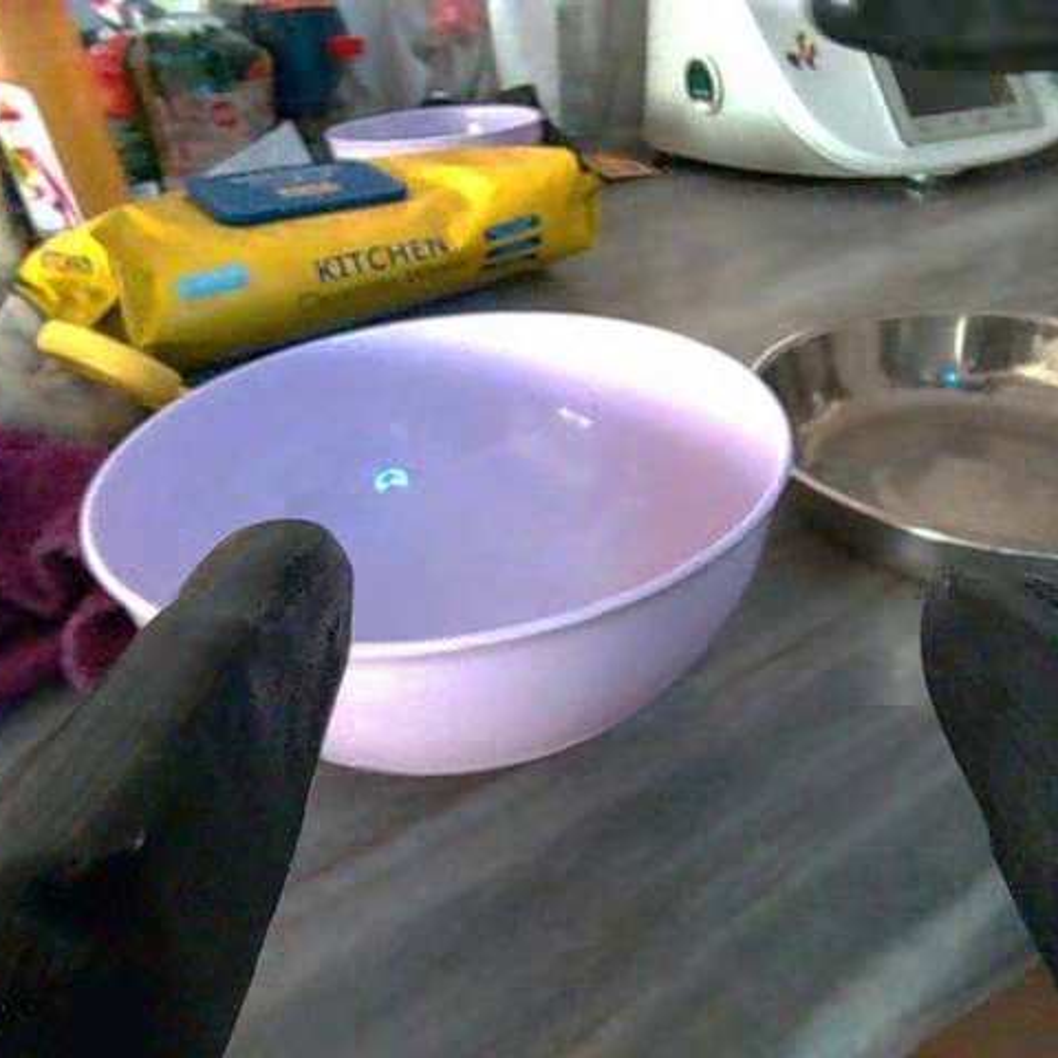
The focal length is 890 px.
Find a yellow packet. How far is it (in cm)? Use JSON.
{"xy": [206, 292], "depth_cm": 34.5}
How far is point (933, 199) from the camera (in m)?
0.56
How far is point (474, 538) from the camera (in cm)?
22.7
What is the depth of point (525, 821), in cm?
17.6
